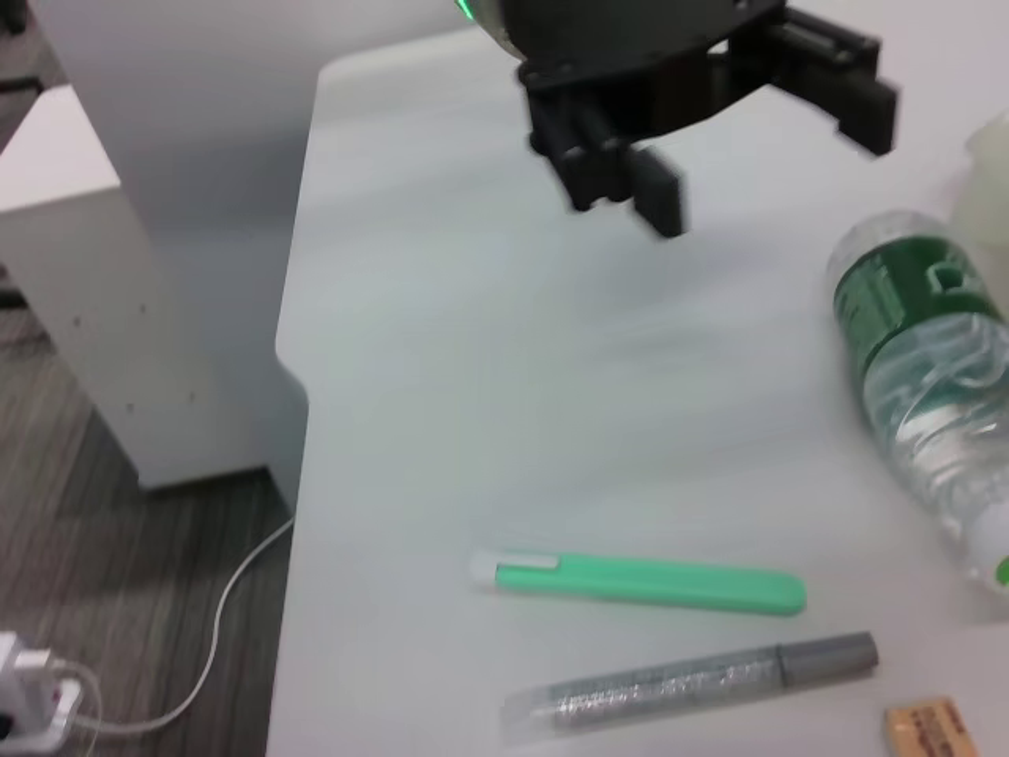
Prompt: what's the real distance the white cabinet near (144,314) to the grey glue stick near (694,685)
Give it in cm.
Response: It's about 122.1 cm.

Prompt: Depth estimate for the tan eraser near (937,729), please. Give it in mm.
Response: Estimated at 300 mm.

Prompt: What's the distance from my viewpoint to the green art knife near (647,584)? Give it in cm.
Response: Around 36.3 cm.

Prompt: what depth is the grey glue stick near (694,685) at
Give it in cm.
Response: The depth is 32.8 cm.

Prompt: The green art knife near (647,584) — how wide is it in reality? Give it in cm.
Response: 1.7 cm

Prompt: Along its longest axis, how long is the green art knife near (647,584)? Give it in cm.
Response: Somewhere around 12.9 cm.

